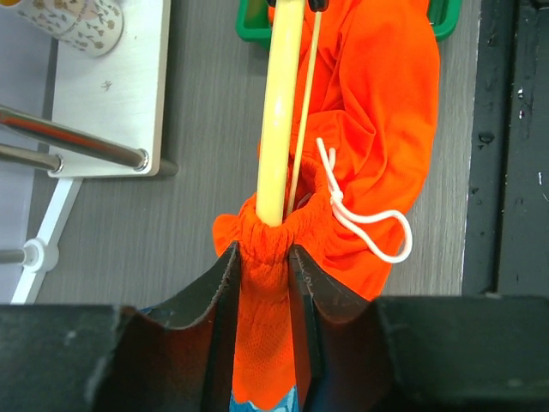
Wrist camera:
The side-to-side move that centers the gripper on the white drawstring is 2.5 inches to the right.
